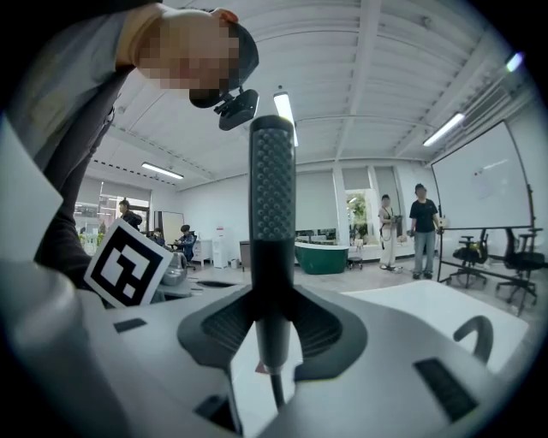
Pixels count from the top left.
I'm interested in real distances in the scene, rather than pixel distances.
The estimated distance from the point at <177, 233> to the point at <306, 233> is 4.20m.
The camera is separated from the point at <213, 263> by 3.55m.
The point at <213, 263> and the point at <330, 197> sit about 3.85m from each other.
